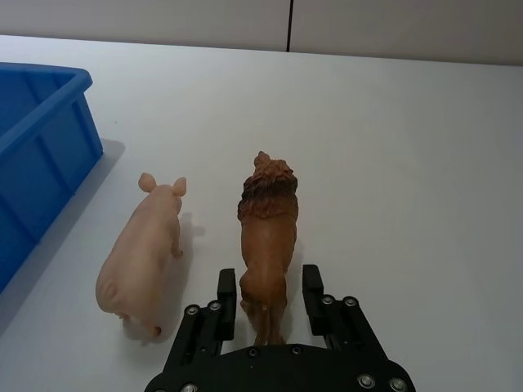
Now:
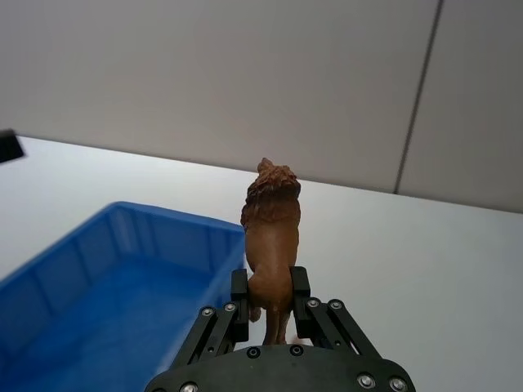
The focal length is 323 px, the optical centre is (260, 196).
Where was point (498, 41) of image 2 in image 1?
out of view
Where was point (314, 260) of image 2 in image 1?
[190, 119]
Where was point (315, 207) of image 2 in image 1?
[195, 70]
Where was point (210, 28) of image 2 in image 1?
out of view
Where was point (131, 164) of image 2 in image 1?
out of view
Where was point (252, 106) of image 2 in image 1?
out of view
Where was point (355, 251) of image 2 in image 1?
[239, 106]
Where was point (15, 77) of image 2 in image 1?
out of view
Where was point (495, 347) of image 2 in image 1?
[375, 170]
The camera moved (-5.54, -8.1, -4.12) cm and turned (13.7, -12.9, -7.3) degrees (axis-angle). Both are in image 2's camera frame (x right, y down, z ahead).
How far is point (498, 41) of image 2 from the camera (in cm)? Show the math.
In image 1: out of view, so can't triangulate
Depth ≈ 39.5 cm
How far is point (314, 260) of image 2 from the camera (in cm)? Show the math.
In image 1: (190, 119)
Lens distortion: small
Corrected for the turn = (190, 119) rotated by (-13.7, 12.9, 7.3) degrees = (270, 195)
Shift in y = 195 - 260 = -65 px
Pixels from centre = 195 - 196 = -1 px
Depth = (focal length * move down - pixels from centre * move ahead) / shift = (323 * (-8.1) - (-1) * (-4.12)) / (-65) = (-2616.3 - 4.12) / (-65) = -2620.42 / (-65) = 40.3 cm
